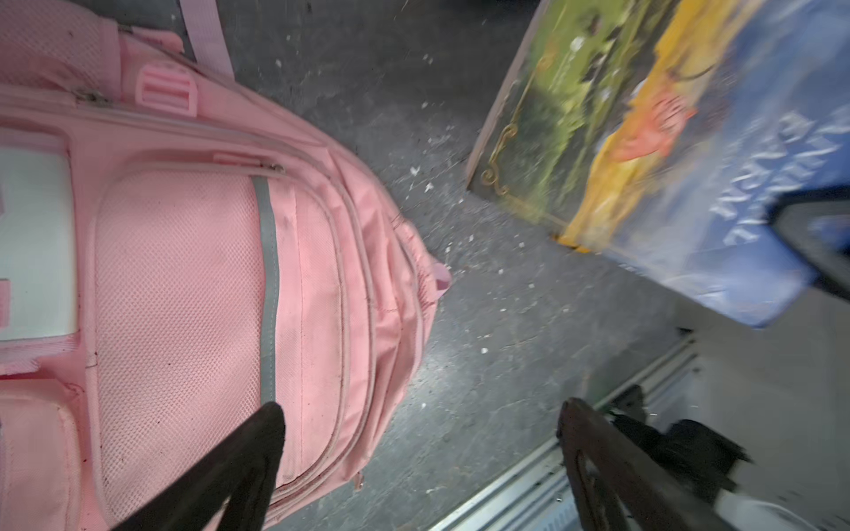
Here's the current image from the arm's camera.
Question: What's the sideways correction so the jaws line up with the pink strap at (x=202, y=21)?
Answer: Roughly 7.3 inches to the left for the pink strap at (x=202, y=21).

Question: How far vertically does the pink strap at (x=202, y=21) sit from the gripper's forward line, in the gripper's own frame?
Answer: Around 5.5 inches up, I think.

Question: Please estimate how far the pink strap at (x=202, y=21) lies ahead of the gripper tips along its pointing axis.
Answer: About 9.8 inches, forward only.

